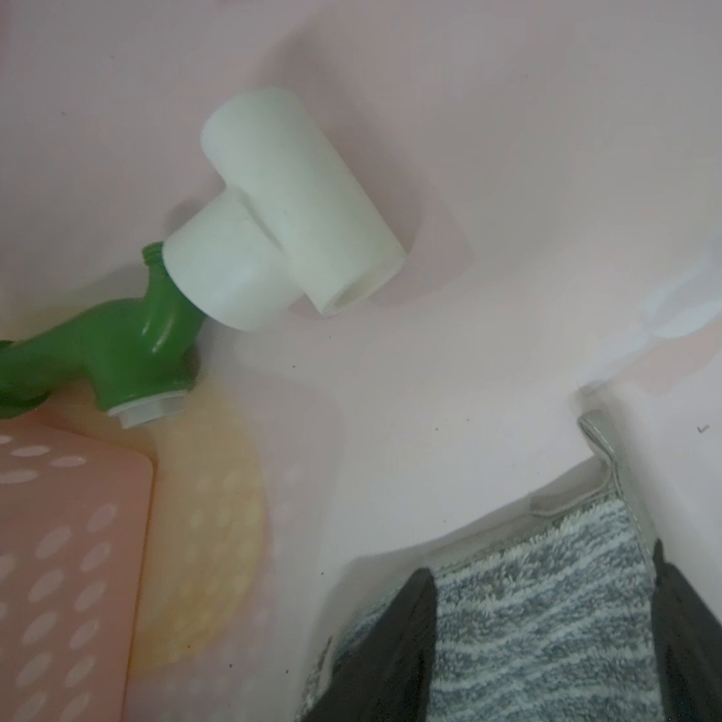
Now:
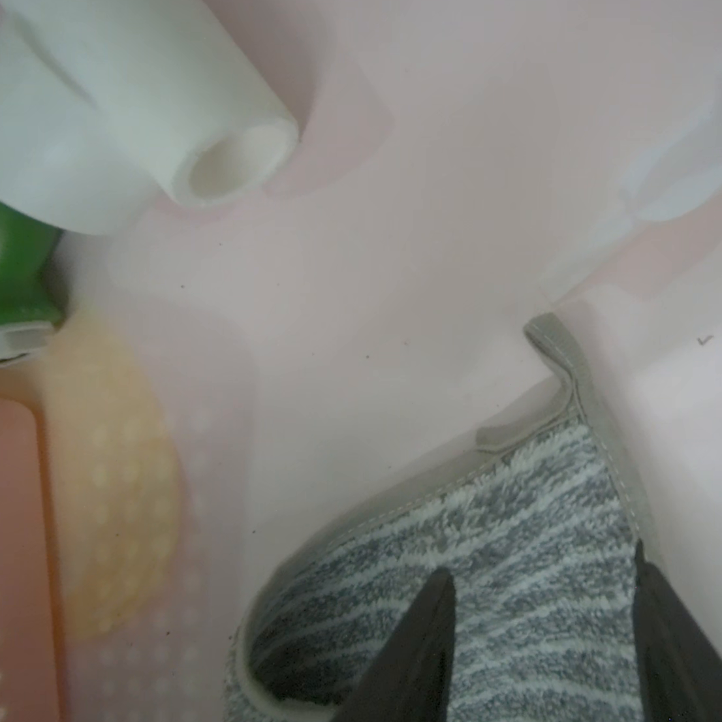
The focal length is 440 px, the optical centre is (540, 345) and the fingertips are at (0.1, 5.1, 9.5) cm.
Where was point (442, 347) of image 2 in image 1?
[500, 427]
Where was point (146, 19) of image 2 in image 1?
[327, 198]
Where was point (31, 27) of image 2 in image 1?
[251, 200]
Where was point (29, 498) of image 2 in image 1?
[137, 536]
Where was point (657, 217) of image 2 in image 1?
[668, 334]
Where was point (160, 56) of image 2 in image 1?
[334, 222]
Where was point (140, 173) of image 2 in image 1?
[297, 291]
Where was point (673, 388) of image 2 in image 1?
[684, 466]
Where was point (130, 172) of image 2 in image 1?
[290, 290]
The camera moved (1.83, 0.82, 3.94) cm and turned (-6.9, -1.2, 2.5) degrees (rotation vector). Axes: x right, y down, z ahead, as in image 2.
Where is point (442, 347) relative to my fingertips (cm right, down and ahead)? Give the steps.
Same point in image 1: (500, 427)
Lens distortion: small
Without the rotation = (500, 427) rotated by (6.9, 1.2, -2.5) degrees = (512, 374)
Shift in x = 512 - 442 = 70 px
Pixels from centre = 512 - 540 = -28 px
Depth = (focal length · move right - pixels from centre · move ahead) / shift = (440 · 1.83 - (-28) · 3.94) / 70 = (805.2 - (-110.32)) / 70 = 915.52 / 70 = 13.1 cm
Right of the camera = (x - centre x) · depth / focal length = (442 - 540) · 13.1 / 440 = -2.9 cm
Down from the camera = (y - centre y) · depth / focal length = (347 - 345) · 13.1 / 440 = 0.1 cm
From the fingertips = (right, down, depth) - fingertips = (-2.9, 0.1, 13.1) - (0.1, 5.1, 9.5) = (-3.0, -5.0, 3.6) cm
Is that point where the fingertips would close? no
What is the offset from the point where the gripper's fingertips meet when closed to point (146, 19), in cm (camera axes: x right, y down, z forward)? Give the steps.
Same point in image 1: (327, 198)
Lens distortion: small
Without the rotation = (327, 198) rotated by (6.9, 1.2, -2.5) degrees = (321, 148)
Shift in x = 321 - 146 = 175 px
Pixels from centre = 321 - 540 = -219 px
Depth = (focal length · move right - pixels from centre · move ahead) / shift = (440 · 1.83 - (-219) · 3.94) / 175 = (805.2 - (-862.86)) / 175 = 1668.06 / 175 = 9.5 cm
Right of the camera ≈ -8.6 cm
Down from the camera ≈ -6.6 cm
From the fingertips = (right, down, depth) - fingertips = (-8.6, -6.6, 9.5) - (0.1, 5.1, 9.5) = (-8.7, -11.7, 0.0) cm
Is that point where the fingertips would close? no
